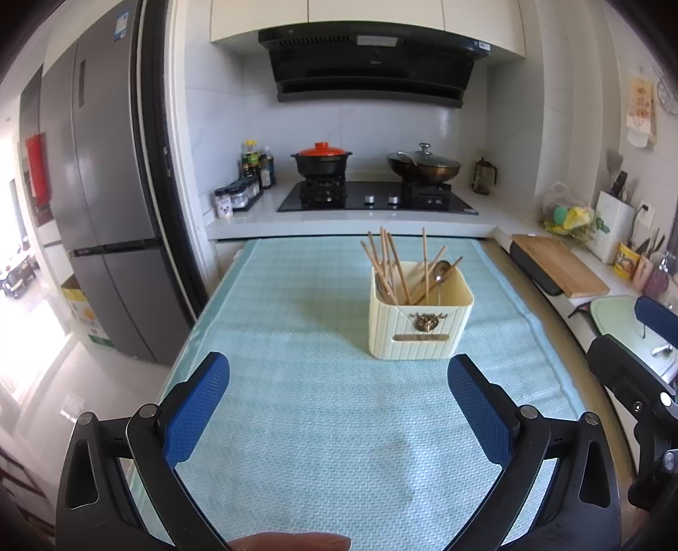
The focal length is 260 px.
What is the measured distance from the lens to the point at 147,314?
1008 millimetres

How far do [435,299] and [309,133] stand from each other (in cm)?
108.1

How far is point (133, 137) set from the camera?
57.0 cm

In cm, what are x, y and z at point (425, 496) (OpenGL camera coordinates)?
(11.3, -27.6, -23.5)

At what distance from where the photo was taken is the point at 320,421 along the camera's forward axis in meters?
0.35

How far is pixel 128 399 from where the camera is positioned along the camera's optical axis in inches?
40.83

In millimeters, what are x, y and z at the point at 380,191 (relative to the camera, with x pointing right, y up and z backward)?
(186, 382, -1071)

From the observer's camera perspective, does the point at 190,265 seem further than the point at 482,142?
No

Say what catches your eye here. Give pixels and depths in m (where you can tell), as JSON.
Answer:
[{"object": "fridge", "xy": [106, 191]}, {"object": "stove", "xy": [377, 197], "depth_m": 0.994}, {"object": "light blue mat", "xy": [296, 382], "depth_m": 0.406}, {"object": "wok", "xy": [423, 165], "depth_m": 0.854}, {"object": "spoon", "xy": [440, 271], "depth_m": 0.456}, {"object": "red-lidded pot", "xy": [322, 159], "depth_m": 0.915}]

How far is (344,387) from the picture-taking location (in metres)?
0.40

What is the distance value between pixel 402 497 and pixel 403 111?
1412 mm

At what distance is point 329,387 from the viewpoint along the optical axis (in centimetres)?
39.7

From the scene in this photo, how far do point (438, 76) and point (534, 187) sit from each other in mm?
633

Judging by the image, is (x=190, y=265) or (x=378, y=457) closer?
(x=378, y=457)

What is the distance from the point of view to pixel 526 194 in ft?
2.76

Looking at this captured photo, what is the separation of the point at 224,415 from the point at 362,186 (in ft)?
3.52

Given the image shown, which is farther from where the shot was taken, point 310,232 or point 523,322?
point 310,232

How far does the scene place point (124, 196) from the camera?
2.263ft
